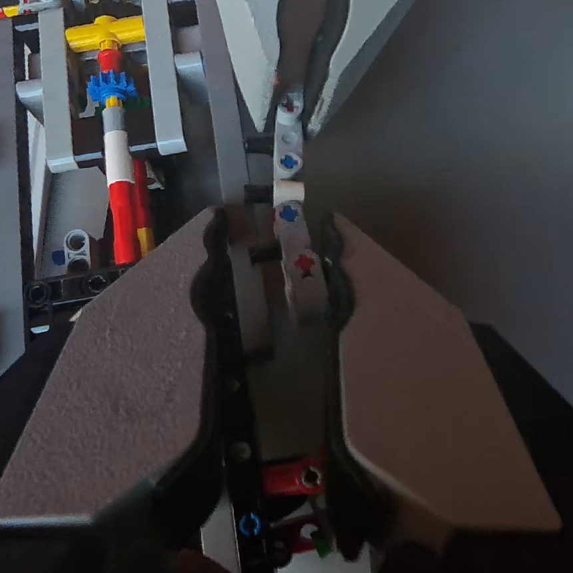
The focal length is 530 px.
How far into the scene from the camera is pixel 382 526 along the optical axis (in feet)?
0.236

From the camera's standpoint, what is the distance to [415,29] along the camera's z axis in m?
0.198

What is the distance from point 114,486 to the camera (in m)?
0.068

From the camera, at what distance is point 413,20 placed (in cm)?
19.9

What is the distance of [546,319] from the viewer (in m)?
0.167
